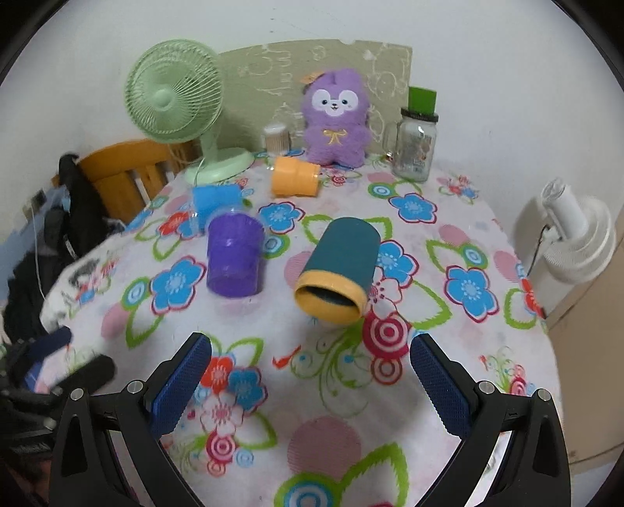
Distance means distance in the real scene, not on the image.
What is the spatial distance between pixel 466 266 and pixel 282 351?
25.5cm

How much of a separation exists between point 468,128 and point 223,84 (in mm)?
552

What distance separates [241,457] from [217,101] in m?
0.500

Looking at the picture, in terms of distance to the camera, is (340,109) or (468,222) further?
(340,109)

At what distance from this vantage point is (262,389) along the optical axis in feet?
0.626

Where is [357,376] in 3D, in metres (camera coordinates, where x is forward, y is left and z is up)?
(0.195, -0.042, -0.097)

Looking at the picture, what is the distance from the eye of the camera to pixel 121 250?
1.100ft

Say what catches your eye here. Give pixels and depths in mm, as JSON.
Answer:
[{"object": "teal cup", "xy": [337, 269], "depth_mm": 203}]

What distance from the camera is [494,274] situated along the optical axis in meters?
0.260

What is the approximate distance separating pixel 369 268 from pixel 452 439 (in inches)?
7.18

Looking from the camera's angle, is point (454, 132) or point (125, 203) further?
point (125, 203)

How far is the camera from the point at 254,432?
0.534 ft

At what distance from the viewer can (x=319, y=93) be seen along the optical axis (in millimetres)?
393

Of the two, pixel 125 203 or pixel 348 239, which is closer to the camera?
pixel 348 239

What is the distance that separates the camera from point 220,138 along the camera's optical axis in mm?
550

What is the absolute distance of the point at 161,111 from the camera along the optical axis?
0.982 ft

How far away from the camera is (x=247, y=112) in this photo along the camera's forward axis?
494mm

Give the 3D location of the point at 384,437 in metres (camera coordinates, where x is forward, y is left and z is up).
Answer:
(0.154, -0.061, -0.140)
